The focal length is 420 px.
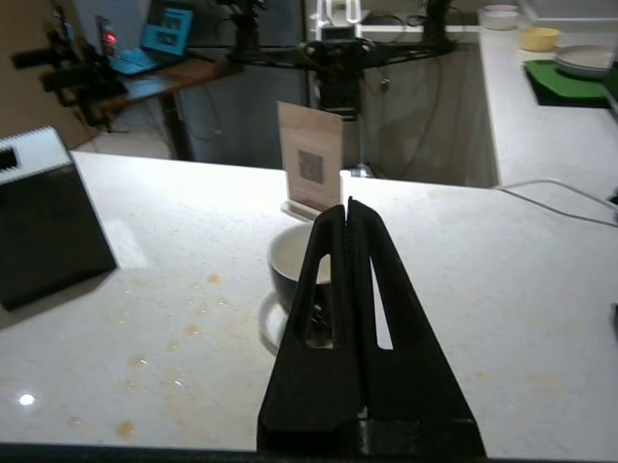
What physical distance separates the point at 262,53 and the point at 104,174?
84.1 centimetres

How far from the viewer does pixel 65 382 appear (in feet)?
1.32

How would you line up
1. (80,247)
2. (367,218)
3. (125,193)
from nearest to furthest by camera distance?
(367,218), (80,247), (125,193)

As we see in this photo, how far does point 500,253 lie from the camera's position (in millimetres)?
510

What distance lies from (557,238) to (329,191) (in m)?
0.30

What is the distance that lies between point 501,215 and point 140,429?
511 millimetres

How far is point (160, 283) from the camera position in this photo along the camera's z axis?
512mm

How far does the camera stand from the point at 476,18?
1679mm

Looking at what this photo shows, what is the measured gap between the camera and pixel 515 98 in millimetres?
921

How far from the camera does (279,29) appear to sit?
61.48 inches

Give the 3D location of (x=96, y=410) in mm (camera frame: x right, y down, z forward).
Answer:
(-196, 166, 376)

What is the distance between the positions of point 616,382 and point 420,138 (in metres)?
1.40

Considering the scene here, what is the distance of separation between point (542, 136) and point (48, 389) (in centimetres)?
84.9

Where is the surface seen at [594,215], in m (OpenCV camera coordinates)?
(0.391, -0.022, 0.555)

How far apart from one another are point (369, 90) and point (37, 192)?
4.435 feet

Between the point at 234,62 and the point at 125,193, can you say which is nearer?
the point at 125,193

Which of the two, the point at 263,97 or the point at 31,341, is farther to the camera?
the point at 263,97

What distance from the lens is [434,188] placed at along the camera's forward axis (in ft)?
2.11

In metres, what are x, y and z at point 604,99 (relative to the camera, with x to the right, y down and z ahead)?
(0.617, -0.277, 0.846)

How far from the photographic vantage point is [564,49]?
102.4cm

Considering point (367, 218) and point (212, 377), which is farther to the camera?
point (212, 377)

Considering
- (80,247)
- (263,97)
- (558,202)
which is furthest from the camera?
(263,97)

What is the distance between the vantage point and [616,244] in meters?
0.50
